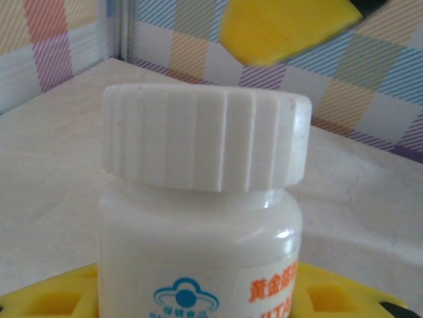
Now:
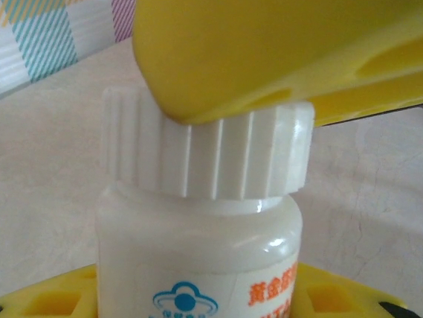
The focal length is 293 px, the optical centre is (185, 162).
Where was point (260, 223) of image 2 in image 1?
moved
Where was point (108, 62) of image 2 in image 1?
[35, 113]
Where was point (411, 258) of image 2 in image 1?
[335, 263]
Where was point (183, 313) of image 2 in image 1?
moved
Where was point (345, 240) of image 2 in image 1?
hidden
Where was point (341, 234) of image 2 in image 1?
hidden
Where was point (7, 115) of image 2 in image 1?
out of view
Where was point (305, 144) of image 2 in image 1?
moved
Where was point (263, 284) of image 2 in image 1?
moved
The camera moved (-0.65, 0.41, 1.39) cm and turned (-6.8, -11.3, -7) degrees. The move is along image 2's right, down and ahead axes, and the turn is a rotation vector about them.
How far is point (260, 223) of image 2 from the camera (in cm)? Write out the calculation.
Match in image 1: it moved, so can't triangulate
Depth ≈ 5.1 cm
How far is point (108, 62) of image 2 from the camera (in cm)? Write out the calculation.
Match in image 1: (35, 113)
Lens distortion: small
Without the rotation = (35, 113) rotated by (6.8, 11.3, 7) degrees = (107, 68)
Disparity in y = 68 − 62 = 6 px, too small to triangulate
Depth ≈ 47.5 cm
